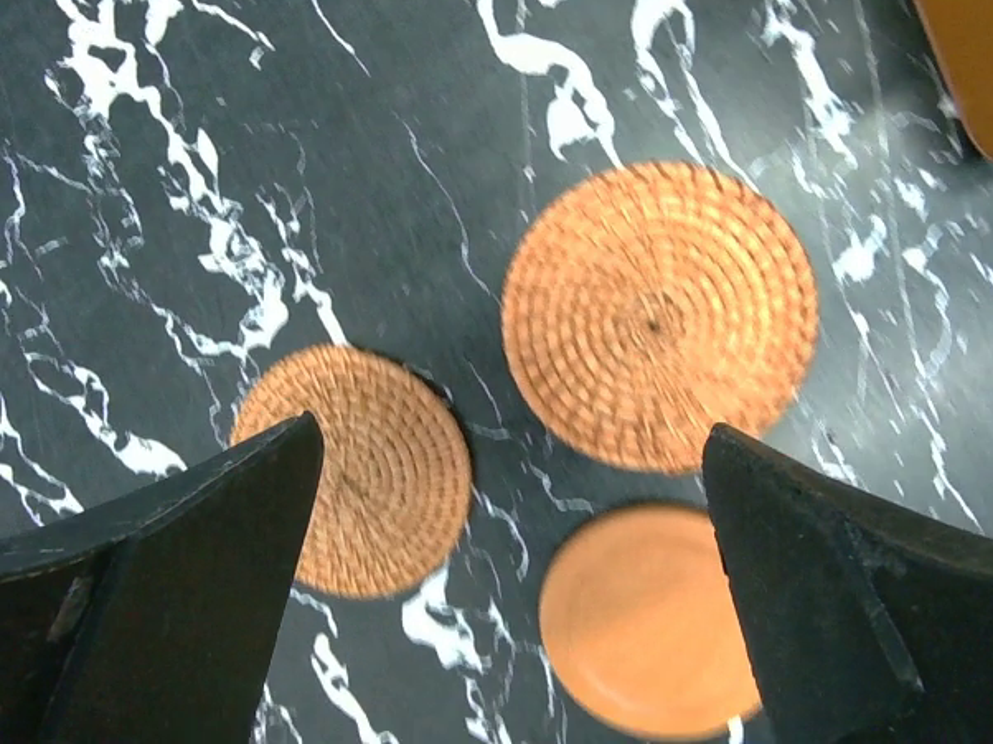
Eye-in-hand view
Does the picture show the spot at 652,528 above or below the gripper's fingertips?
Below.
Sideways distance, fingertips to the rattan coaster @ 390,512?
5 cm left.
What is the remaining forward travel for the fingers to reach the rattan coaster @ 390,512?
Approximately 3 cm.
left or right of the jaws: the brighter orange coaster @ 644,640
Right.
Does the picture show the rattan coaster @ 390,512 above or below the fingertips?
Below.
